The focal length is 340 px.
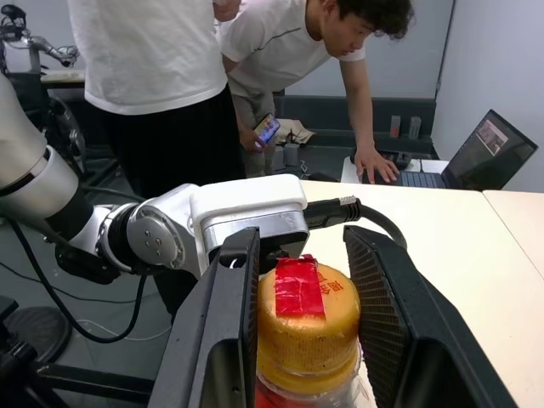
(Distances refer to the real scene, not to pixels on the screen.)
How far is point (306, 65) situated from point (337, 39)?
146 millimetres

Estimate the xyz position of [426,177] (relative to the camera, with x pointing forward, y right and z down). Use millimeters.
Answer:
(1117, 531, -94)

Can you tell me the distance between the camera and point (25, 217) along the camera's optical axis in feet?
0.89

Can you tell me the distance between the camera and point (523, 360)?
34.7 cm

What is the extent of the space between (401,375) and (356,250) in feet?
0.11

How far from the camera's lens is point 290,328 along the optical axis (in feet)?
0.26

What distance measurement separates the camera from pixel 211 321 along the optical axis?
0.06 metres

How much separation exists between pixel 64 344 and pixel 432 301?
5.019 feet

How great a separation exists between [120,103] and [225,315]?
0.83 meters

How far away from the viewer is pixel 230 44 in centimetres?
90.7

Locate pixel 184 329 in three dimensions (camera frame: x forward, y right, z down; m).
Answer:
(0.063, -0.016, 0.023)

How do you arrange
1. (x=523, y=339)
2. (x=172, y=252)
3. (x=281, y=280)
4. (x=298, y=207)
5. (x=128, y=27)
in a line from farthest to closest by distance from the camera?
1. (x=128, y=27)
2. (x=523, y=339)
3. (x=172, y=252)
4. (x=298, y=207)
5. (x=281, y=280)

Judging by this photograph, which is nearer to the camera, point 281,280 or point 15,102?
point 281,280

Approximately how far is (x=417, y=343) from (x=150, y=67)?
0.82m

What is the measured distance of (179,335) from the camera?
0.204 ft

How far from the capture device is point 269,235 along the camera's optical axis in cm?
12.6

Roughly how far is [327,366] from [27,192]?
0.27 m

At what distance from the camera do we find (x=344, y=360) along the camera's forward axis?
8.5 centimetres

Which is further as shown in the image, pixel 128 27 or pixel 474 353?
pixel 128 27

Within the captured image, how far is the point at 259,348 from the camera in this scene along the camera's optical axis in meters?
0.09

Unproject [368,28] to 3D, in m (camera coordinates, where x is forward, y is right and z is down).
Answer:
(0.791, 0.240, -0.423)

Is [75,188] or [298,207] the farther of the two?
[75,188]

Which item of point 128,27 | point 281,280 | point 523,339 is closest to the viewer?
point 281,280
